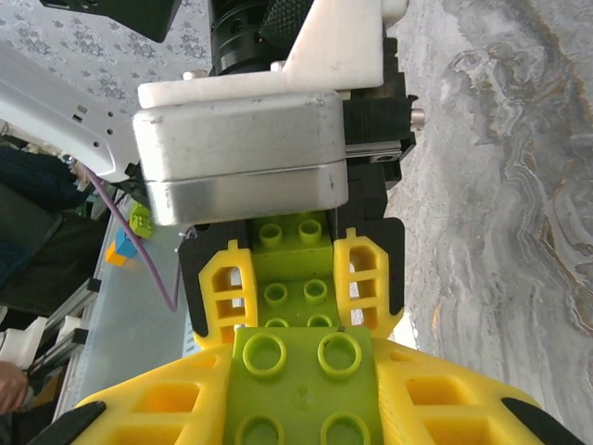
[INFO] farther from viewpoint the surface at (x=172, y=95) vs the surface at (x=382, y=253): the surface at (x=382, y=253)
[INFO] the surface at (x=422, y=162) z distance from camera: 29.1 centimeters
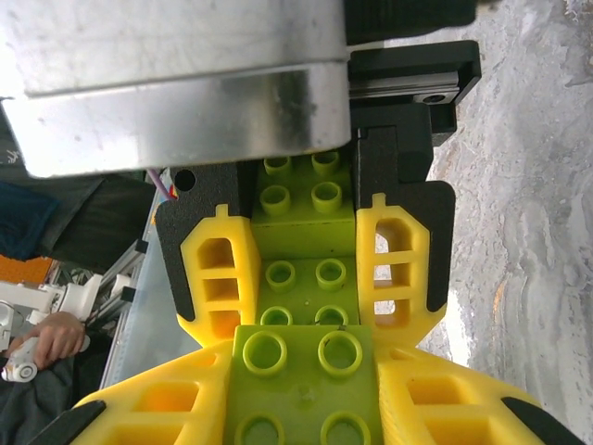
[INFO] farther from viewpoint the surface at (x=91, y=235) vs the surface at (x=398, y=64): the surface at (x=91, y=235)
[INFO] the surface at (x=123, y=215) z distance from camera: 98.5 centimeters
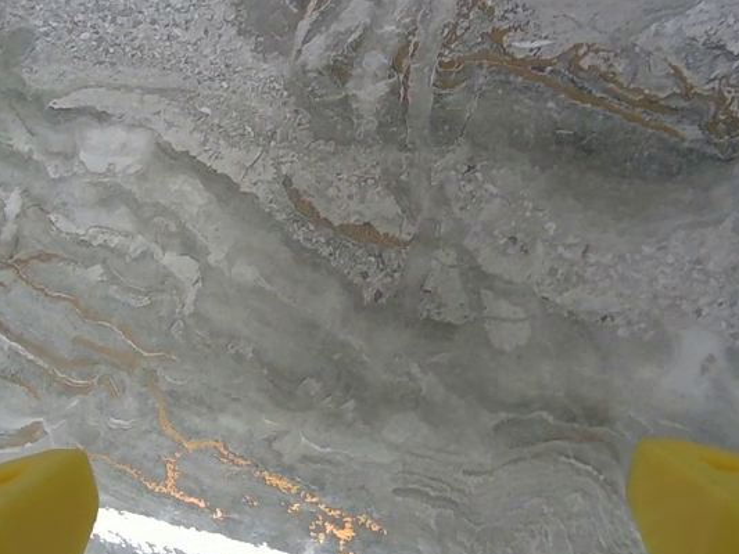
[INFO] the surface at (x=125, y=312) z distance from camera: 15.7 centimeters
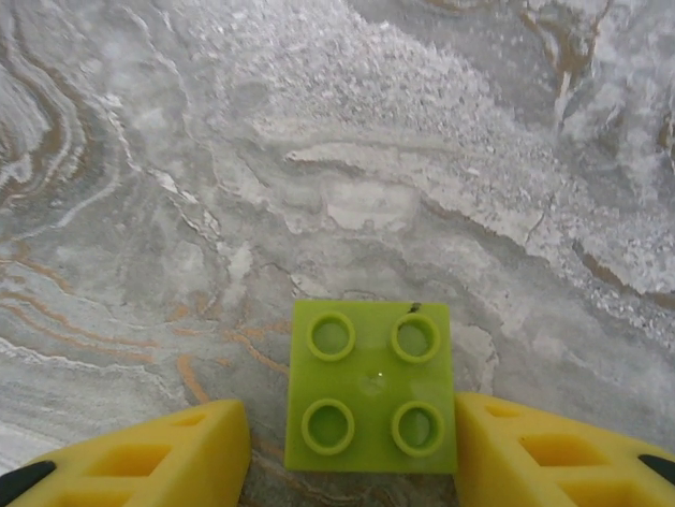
[INFO] the surface at (x=149, y=44) z distance from camera: 13.1 centimeters
